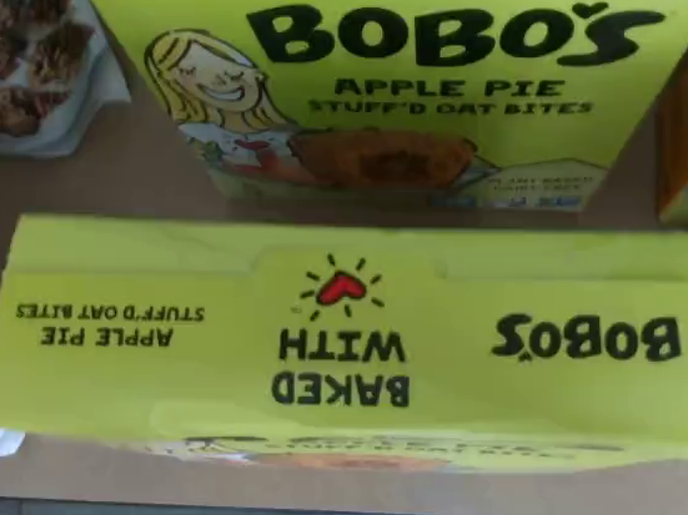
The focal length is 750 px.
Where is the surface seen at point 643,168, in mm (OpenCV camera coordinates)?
(125, -37, 313)

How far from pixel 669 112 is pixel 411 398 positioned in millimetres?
211

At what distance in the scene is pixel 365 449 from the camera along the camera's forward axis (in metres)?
0.198

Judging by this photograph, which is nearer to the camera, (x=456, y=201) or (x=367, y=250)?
(x=367, y=250)

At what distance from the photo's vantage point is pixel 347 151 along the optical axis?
10.49 inches

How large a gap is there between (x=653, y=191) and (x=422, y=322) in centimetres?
19.6

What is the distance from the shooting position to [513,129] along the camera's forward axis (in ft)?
0.795

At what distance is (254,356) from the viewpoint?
157 millimetres

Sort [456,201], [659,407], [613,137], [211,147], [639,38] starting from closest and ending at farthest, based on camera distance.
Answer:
[659,407]
[639,38]
[613,137]
[211,147]
[456,201]

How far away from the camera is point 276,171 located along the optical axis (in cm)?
29.2

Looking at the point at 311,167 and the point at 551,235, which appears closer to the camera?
the point at 551,235

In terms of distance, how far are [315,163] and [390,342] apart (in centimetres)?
13.7

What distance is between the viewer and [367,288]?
0.158m

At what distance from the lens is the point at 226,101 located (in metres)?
0.240

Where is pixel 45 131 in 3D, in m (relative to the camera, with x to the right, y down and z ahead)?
(-0.124, -0.052, 0.320)

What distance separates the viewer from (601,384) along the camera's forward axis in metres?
0.149

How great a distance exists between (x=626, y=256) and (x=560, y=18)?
0.066 metres

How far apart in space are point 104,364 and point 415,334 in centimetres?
6.6

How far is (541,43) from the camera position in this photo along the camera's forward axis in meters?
0.197

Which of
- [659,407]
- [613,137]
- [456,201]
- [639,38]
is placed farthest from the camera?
[456,201]

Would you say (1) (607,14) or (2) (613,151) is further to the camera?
(2) (613,151)

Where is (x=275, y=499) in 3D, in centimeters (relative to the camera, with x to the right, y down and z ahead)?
(-2.7, 9.6, 29.9)

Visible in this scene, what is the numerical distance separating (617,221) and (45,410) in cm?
23.5
